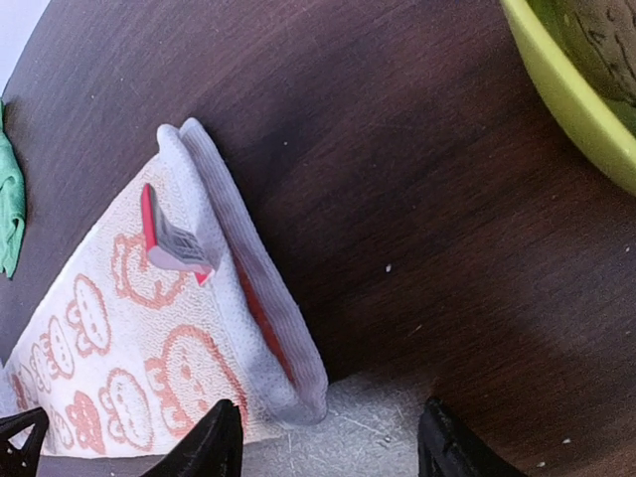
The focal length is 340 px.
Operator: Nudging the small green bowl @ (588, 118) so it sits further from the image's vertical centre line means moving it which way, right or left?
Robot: right
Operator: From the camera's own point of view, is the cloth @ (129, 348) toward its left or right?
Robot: left
